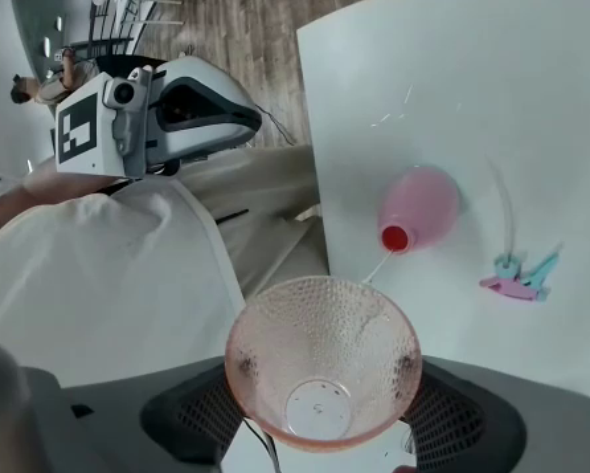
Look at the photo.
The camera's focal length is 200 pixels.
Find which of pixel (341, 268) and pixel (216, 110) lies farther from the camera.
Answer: pixel (341, 268)
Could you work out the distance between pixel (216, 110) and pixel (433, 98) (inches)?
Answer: 9.3
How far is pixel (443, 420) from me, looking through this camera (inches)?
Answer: 1.5
